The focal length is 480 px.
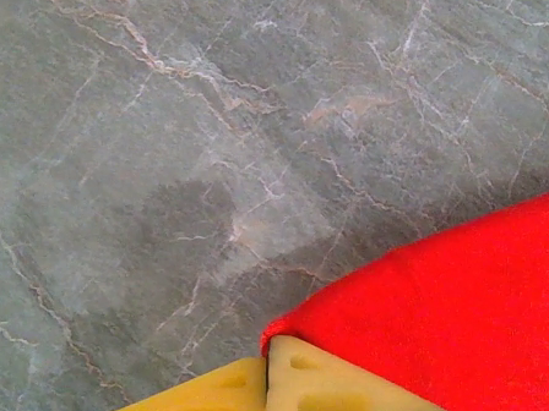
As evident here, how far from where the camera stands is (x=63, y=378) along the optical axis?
0.388 feet

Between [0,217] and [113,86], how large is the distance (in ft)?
0.142

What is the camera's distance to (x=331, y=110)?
0.135m

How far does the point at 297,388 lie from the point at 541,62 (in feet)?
0.432

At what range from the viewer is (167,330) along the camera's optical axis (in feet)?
0.407

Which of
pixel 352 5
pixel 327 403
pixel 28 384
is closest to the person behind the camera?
pixel 327 403

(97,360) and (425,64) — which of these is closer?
(97,360)

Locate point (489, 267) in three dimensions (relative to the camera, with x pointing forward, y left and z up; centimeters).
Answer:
(13.6, -6.0, -1.7)

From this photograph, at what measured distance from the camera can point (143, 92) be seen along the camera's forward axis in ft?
0.410

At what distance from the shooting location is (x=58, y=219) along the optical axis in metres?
0.120

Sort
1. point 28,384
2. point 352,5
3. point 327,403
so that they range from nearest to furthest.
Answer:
1. point 327,403
2. point 28,384
3. point 352,5

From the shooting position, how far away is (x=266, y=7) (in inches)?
5.23

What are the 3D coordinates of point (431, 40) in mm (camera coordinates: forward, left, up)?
(143, -47, 49)

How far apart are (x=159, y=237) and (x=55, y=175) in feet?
0.100

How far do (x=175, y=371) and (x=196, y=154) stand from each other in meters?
0.056

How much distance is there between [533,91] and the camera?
0.149 m

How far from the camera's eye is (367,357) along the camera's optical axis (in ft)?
0.419

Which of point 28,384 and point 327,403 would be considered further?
point 28,384

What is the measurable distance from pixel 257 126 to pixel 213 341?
0.192 feet

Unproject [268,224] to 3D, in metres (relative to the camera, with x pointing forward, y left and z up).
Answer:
(0.131, 0.002, -0.005)

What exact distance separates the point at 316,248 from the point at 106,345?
2.36 inches

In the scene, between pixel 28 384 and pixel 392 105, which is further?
pixel 392 105

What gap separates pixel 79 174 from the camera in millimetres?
121
